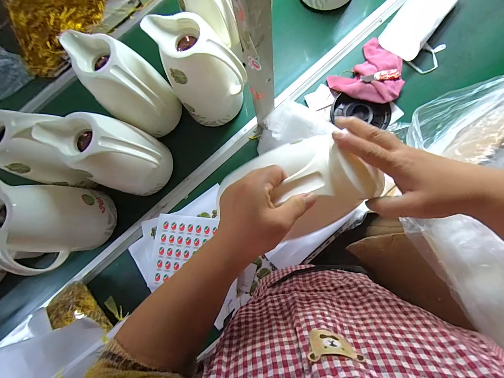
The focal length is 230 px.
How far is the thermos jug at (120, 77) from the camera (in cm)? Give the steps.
Opposite edges: (68, 30), (170, 132)
True size ≈ 34.7 cm
Size in the image = √((170 - 68)² + (132 - 30)²) = 144 px
Distance from the camera = focal length × true size / size in the image = 230 × 34.7 / 144 = 55.4 cm
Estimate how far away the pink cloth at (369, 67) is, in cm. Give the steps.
Opposite edges: (326, 82), (402, 59)
True size ≈ 20.3 cm
Size in the image = √((402 - 326)² + (82 - 59)²) = 79 px
Distance from the camera = focal length × true size / size in the image = 230 × 20.3 / 79 = 59.1 cm
